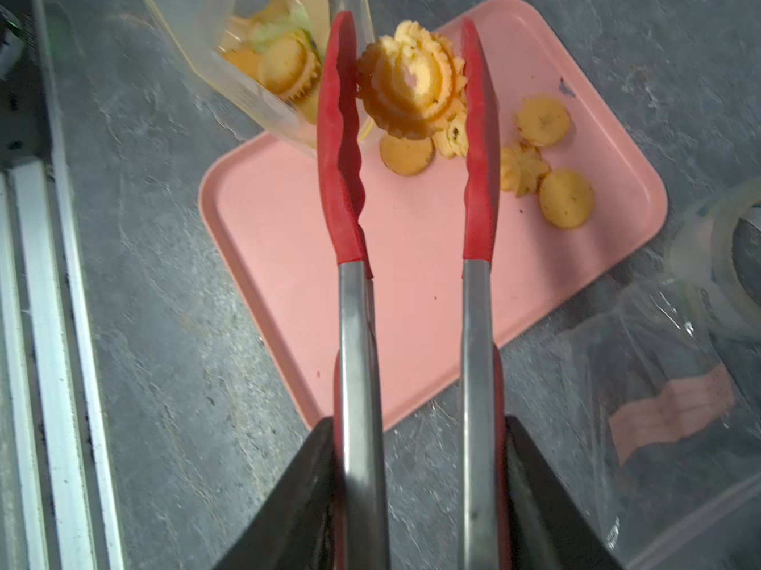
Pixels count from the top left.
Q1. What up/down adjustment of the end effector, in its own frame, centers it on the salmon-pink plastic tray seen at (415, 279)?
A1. down by 6.8 cm

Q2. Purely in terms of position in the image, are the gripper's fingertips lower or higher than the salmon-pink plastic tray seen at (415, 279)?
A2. lower

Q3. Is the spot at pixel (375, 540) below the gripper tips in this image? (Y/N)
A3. Y

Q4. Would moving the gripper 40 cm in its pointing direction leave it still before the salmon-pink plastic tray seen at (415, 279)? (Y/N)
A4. N

